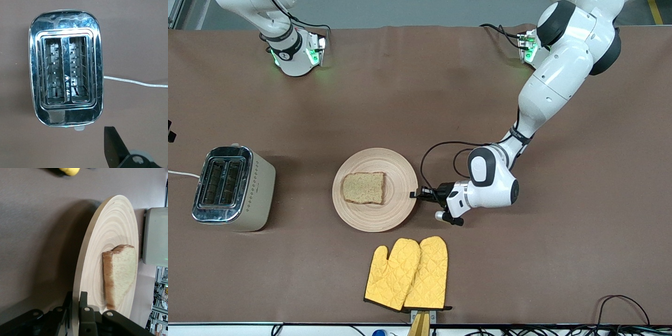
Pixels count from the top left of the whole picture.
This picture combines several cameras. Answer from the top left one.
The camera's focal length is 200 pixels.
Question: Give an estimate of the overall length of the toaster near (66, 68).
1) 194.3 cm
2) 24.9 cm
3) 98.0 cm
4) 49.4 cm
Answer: 2

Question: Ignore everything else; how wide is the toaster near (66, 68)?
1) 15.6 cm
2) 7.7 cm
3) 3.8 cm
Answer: 1

